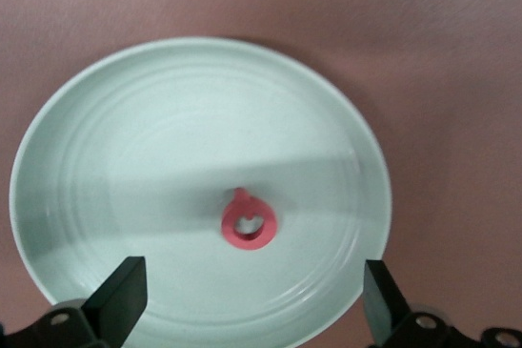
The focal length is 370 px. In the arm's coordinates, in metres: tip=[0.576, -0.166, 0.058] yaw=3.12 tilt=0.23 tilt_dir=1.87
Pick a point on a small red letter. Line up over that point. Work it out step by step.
Small red letter: at (248, 226)
Where the gripper would land: (254, 214)
Offset right in the image ≈ -0.005 m
Offset up in the image ≈ -0.010 m
Image right, in the arm's axes = (cos(yaw), sin(yaw)) = (cos(3.12), sin(3.12)) = (-1.000, 0.022)
Image up, in the arm's axes = (-sin(yaw), cos(yaw)) = (-0.022, -1.000)
Move = offset right * image right + offset up * image up = -0.005 * (-1.000, 0.022) + (-0.010) * (-0.022, -1.000) = (0.005, 0.010) m
Goal = tip + move = (0.576, -0.166) + (0.005, 0.010) = (0.581, -0.156) m
Distance to move = sqrt(0.005^2 + 0.010^2) = 0.011 m
Lined up before the move (within 0.02 m)? 0.011 < 0.02, so yes
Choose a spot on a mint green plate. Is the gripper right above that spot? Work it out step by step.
Mint green plate: at (162, 124)
Where the gripper would land: (254, 214)
Offset right in the image ≈ -0.048 m
Offset up in the image ≈ 0.057 m
Image right, in the arm's axes = (cos(yaw), sin(yaw)) = (cos(3.12), sin(3.12)) = (-1.000, 0.022)
Image up, in the arm's axes = (-sin(yaw), cos(yaw)) = (-0.022, -1.000)
Move = offset right * image right + offset up * image up = -0.048 * (-1.000, 0.022) + 0.057 * (-0.022, -1.000) = (0.047, -0.058) m
Goal = tip + move = (0.576, -0.166) + (0.047, -0.058) = (0.623, -0.224) m
Distance to move = sqrt(0.047^2 + (-0.058)^2) = 0.075 m
Lined up (within 0.02 m)? 0.075 >= 0.02, so no
